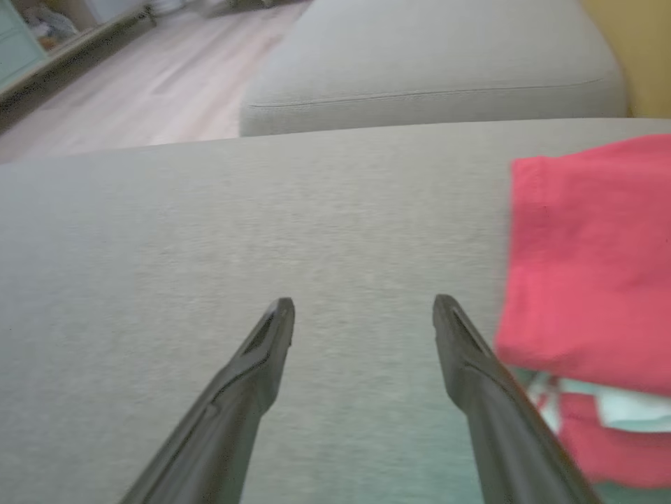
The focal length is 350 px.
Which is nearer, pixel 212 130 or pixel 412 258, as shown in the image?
pixel 412 258

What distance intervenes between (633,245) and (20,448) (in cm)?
32.1

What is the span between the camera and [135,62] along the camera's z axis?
2.08 meters

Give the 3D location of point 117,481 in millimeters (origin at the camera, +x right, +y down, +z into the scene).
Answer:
(-102, 107, 155)

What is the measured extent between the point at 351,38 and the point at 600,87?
1.147 ft

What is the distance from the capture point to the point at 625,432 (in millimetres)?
112

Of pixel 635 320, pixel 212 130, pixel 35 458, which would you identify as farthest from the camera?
pixel 212 130

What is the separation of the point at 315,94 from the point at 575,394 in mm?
477

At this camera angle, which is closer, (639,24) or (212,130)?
(639,24)

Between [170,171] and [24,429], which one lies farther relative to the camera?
[170,171]

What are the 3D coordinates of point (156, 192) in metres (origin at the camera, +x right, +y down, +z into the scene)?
(-0.157, -0.052, 0.318)

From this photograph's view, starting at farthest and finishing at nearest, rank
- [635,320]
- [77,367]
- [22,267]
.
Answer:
[22,267], [77,367], [635,320]

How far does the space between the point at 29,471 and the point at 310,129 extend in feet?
1.50

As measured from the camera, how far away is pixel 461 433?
0.452 feet

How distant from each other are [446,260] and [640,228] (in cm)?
9.1

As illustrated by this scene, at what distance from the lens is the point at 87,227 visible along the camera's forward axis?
0.30 meters

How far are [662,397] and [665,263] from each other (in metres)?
0.06

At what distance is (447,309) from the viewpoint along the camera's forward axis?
0.319 ft

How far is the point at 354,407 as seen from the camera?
0.15m

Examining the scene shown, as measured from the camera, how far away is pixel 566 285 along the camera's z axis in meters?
0.15

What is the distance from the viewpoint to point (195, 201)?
291 mm

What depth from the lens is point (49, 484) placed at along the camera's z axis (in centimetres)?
16.2

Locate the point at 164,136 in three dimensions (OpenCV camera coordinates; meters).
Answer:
(-0.620, -0.419, 1.322)
